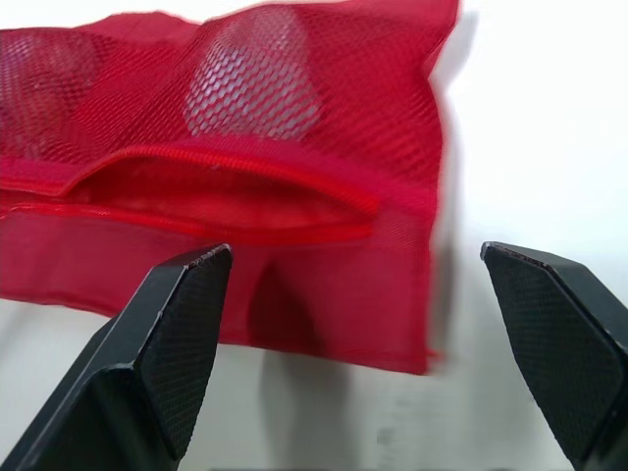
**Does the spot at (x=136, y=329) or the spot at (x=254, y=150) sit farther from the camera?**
the spot at (x=254, y=150)

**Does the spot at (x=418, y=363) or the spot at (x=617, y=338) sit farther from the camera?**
the spot at (x=418, y=363)

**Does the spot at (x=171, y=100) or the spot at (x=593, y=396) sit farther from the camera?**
the spot at (x=171, y=100)

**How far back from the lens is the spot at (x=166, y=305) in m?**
0.065 metres

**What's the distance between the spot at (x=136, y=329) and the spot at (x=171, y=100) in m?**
0.100 metres

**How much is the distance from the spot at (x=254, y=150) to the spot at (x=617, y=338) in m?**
0.093 metres

